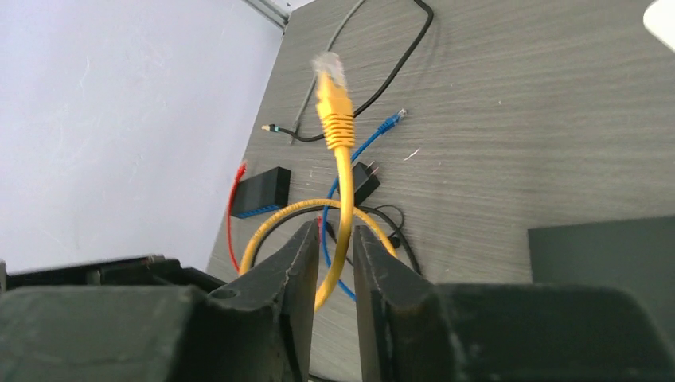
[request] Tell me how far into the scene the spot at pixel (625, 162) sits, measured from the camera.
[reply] 0.274 m
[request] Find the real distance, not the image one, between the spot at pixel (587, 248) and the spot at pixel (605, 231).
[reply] 0.018 m
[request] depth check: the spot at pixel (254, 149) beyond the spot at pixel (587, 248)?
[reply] yes
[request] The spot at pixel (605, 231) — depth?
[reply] 0.250 m
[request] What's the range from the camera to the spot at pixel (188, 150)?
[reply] 0.719 m
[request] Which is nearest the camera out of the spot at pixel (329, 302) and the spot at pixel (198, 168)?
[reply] the spot at pixel (329, 302)
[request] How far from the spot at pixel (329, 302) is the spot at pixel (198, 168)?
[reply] 0.454 m
